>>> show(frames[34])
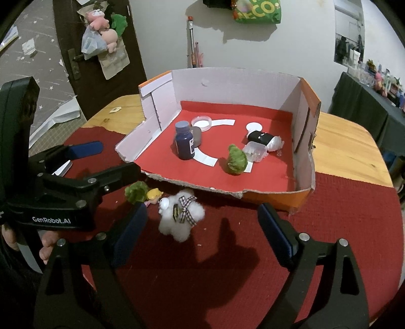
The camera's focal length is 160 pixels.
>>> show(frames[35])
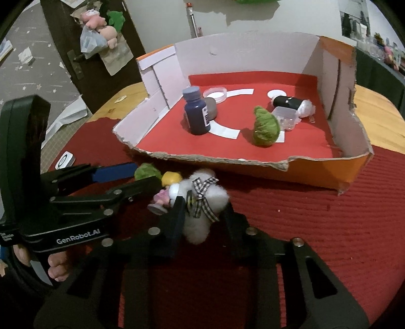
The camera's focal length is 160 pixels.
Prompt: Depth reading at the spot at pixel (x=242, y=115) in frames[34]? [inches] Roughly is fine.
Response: about 13 inches

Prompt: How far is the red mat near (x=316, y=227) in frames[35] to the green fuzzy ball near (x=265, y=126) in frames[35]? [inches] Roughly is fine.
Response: about 4 inches

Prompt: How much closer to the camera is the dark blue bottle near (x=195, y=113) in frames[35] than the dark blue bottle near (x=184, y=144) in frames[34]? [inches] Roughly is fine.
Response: 2 inches

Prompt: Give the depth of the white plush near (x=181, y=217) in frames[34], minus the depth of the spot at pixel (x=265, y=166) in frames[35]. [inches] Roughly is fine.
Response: 3 inches

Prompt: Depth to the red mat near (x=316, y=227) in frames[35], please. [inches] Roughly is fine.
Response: about 4 inches

